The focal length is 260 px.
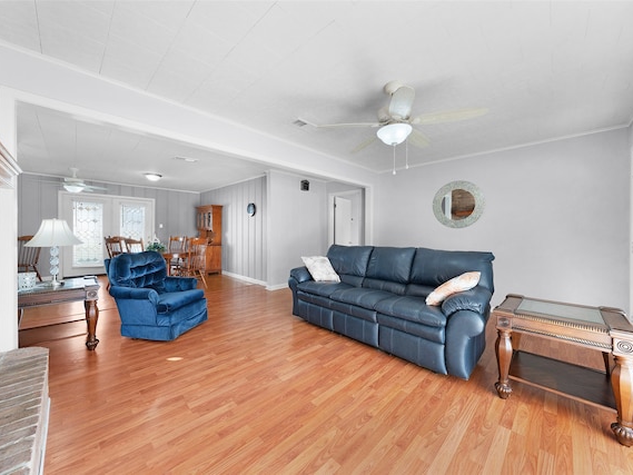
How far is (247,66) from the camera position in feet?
7.14

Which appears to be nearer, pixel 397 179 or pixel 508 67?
pixel 508 67

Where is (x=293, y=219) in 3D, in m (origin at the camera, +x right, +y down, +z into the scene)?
(-0.51, -0.39, 5.73)

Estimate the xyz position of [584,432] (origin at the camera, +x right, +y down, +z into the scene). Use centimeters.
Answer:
(163, 118, 159)

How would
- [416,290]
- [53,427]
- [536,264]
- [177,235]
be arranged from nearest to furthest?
[53,427]
[416,290]
[536,264]
[177,235]

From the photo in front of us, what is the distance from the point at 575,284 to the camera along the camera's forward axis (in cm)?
357

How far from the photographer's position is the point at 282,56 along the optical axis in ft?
6.69

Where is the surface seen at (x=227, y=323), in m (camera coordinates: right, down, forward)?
(-1.17, 1.12, 3.45)

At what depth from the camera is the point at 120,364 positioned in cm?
238

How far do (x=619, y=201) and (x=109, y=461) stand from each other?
5471 millimetres

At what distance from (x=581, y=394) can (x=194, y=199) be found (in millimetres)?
8944

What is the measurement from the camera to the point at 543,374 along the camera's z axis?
6.42 ft

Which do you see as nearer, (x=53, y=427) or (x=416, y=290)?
(x=53, y=427)

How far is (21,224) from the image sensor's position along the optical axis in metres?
5.97

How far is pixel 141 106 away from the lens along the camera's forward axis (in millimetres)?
2537

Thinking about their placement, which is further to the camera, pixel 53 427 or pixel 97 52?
pixel 97 52

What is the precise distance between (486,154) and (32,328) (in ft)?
22.2

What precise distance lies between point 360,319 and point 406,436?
48.8 inches

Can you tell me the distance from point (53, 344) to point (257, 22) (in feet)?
11.8

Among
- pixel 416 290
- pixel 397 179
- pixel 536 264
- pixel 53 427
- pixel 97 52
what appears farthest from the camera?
pixel 397 179

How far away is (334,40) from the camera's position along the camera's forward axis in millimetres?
1856

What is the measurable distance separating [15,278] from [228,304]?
2714mm

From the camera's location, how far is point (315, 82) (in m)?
2.38
